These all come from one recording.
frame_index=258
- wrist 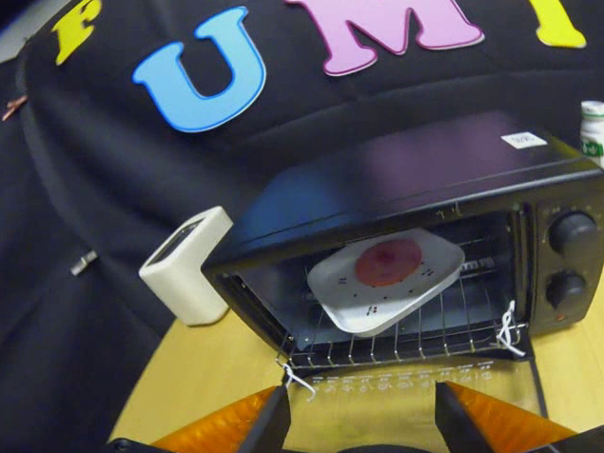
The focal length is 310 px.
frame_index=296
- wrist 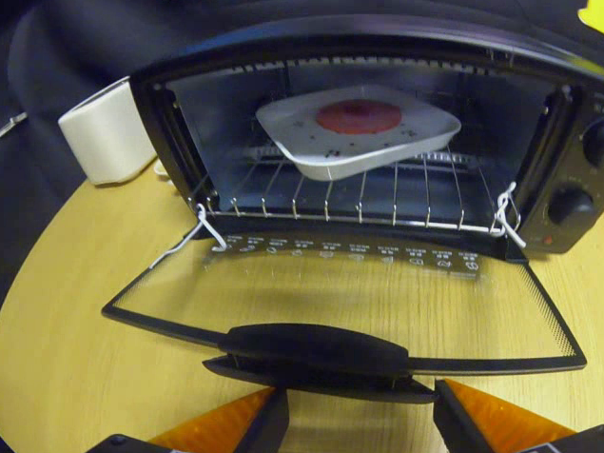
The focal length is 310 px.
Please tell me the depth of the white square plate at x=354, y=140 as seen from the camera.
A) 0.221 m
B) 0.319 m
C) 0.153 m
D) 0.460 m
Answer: A) 0.221 m
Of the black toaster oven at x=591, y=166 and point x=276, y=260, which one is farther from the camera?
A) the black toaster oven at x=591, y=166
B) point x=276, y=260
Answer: B) point x=276, y=260
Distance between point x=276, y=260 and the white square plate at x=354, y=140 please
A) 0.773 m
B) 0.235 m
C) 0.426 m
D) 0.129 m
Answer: D) 0.129 m
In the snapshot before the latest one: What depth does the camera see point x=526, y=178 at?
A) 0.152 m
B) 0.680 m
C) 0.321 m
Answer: A) 0.152 m
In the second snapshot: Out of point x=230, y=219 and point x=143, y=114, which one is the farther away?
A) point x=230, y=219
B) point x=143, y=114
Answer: A) point x=230, y=219
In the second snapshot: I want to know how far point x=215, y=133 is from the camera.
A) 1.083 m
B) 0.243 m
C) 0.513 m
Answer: B) 0.243 m
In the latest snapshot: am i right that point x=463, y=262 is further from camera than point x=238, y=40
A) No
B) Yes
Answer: B) Yes
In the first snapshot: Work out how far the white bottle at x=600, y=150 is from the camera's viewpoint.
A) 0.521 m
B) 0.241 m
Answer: B) 0.241 m
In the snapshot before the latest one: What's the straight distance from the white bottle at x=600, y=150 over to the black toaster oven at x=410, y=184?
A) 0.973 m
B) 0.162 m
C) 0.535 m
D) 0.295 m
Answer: D) 0.295 m
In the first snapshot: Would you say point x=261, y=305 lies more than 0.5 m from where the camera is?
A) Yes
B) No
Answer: B) No
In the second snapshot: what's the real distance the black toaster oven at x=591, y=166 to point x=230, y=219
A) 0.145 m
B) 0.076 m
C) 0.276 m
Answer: C) 0.276 m
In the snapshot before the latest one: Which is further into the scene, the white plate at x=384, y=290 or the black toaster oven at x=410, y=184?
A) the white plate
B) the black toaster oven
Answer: A) the white plate
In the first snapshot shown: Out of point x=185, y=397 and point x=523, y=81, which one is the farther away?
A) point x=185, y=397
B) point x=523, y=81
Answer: B) point x=523, y=81
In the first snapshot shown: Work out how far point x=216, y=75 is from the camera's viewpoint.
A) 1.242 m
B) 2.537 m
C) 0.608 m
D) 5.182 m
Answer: C) 0.608 m
